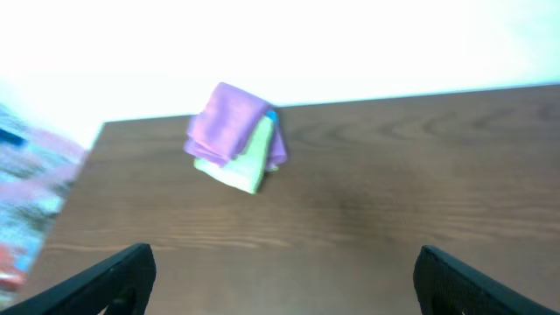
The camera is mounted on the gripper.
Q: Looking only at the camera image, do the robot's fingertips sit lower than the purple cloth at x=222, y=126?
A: yes
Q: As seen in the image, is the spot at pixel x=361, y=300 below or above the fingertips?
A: below
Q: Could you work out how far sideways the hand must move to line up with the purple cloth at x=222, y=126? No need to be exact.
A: 11 cm to the left
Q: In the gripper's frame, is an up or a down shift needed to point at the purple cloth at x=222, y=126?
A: down
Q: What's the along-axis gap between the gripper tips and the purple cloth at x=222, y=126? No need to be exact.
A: 42 cm
